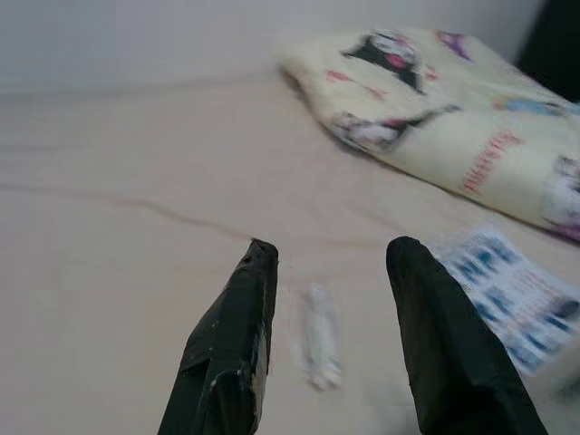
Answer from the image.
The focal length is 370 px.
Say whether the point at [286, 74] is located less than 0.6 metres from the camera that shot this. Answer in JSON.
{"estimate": false}
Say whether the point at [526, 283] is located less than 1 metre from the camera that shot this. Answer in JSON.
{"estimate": true}
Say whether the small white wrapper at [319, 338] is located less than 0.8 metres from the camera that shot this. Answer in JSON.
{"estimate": true}
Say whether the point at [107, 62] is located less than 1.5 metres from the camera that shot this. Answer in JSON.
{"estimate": true}
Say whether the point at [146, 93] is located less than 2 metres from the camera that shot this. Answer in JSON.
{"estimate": true}
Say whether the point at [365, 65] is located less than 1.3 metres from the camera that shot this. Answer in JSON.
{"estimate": true}
